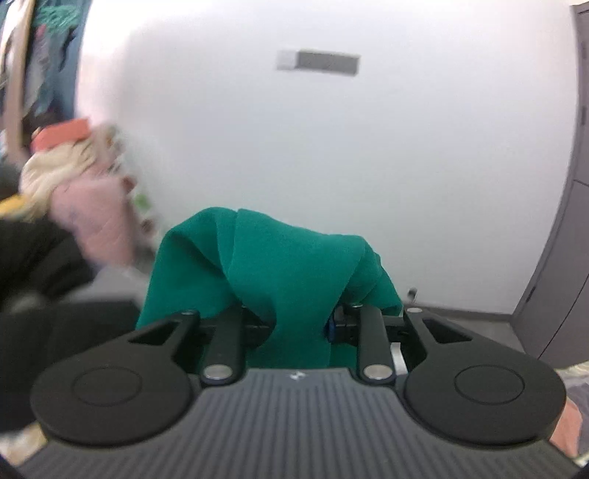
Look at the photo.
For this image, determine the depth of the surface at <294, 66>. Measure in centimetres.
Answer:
Approximately 104.9 cm.
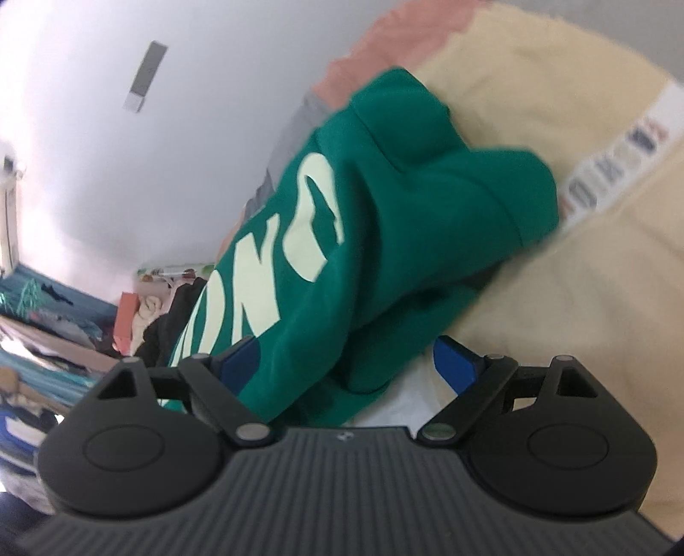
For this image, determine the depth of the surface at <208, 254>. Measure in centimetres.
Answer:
Approximately 181.1 cm.
